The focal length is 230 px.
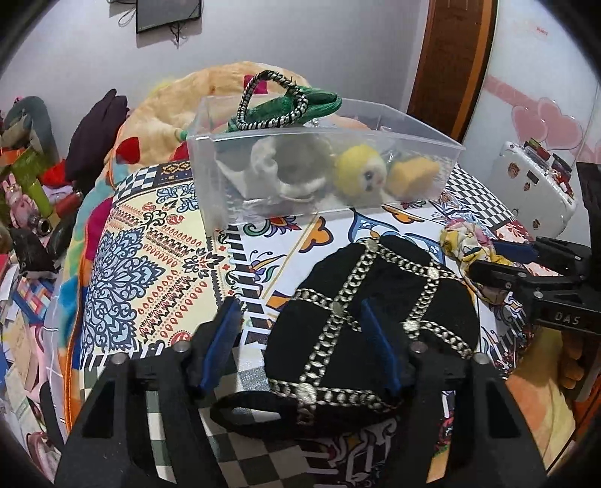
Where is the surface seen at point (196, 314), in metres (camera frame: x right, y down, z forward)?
(-0.061, 0.042, 0.120)

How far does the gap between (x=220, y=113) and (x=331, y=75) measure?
174.6 centimetres

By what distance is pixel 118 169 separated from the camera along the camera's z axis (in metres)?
0.446

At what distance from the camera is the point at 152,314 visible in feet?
0.376

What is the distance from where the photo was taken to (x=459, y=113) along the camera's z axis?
929 mm

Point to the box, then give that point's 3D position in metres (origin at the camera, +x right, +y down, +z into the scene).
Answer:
(421, 145), at (0.104, -0.084, 0.168)

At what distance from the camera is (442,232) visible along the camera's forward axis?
182 mm

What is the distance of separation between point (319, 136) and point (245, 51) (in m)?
1.576

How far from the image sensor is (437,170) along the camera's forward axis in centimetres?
19.9

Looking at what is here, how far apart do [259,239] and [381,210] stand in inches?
4.64

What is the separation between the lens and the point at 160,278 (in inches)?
5.25

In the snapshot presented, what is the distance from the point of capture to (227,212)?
16.1cm

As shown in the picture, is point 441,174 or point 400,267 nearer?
point 400,267

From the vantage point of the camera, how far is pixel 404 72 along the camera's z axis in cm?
164.0

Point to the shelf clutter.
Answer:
[26, 195]

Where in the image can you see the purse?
(379, 300)

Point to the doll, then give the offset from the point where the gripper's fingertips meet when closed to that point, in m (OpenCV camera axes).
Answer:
[360,173], offset (0.048, -0.091, 0.045)

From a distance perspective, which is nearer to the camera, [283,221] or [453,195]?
[283,221]

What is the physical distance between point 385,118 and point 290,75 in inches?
26.19

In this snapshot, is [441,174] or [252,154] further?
[441,174]

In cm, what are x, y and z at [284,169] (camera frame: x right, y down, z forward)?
(-1.2, -5.0, 15.1)
